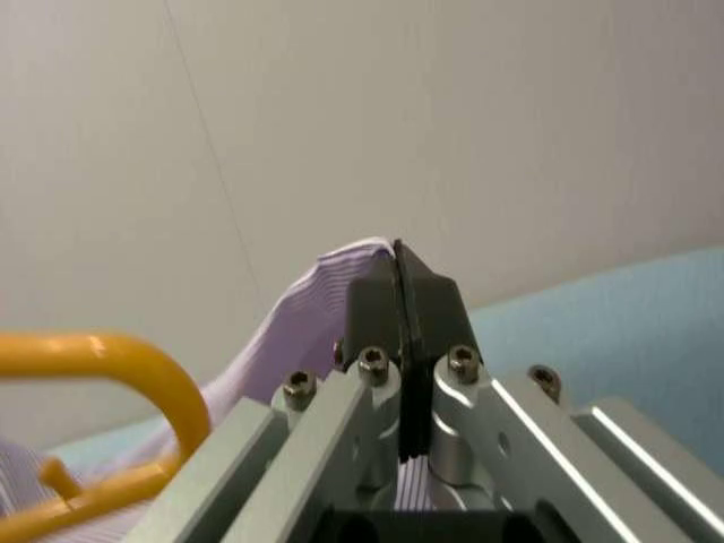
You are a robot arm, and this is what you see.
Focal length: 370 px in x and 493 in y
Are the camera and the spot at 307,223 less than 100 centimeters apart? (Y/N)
Y
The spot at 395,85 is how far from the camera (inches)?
approx. 18.0 inches
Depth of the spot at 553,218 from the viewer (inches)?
approx. 17.0 inches
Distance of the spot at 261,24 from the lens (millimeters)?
approx. 492 millimeters
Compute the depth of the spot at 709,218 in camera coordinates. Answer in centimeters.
approx. 42.2 centimeters
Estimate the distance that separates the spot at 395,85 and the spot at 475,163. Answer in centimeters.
approx. 12.4 centimeters
